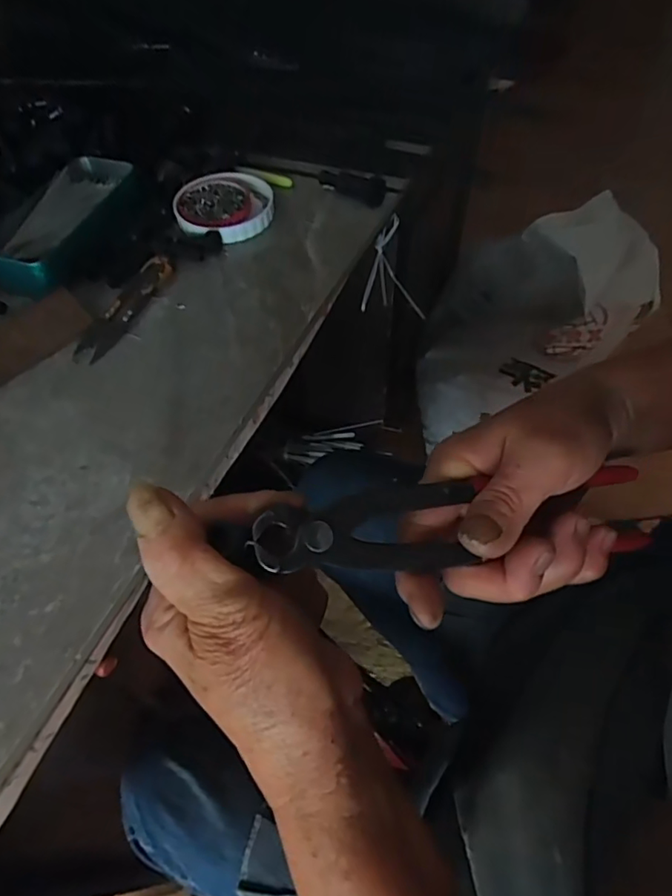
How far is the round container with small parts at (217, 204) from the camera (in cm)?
51.5
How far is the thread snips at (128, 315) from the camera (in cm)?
44.2
